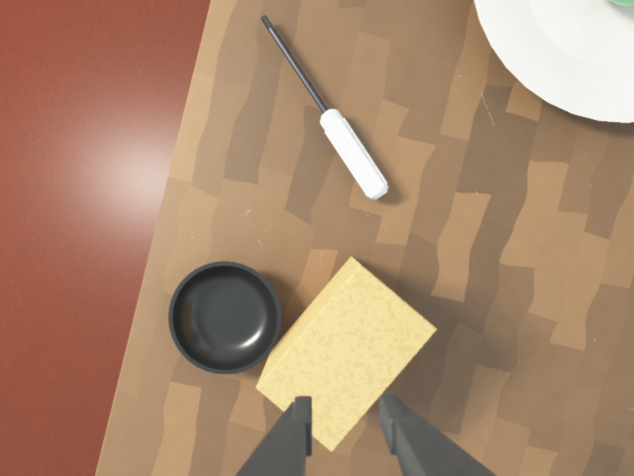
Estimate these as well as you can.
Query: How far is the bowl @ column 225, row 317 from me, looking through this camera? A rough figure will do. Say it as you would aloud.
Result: twenty-eight centimetres
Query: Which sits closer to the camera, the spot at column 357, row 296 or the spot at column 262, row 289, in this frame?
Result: the spot at column 357, row 296
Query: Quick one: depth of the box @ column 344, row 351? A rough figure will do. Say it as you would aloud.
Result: twenty-one centimetres
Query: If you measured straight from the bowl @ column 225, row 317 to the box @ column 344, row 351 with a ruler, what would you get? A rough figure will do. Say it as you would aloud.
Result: eleven centimetres
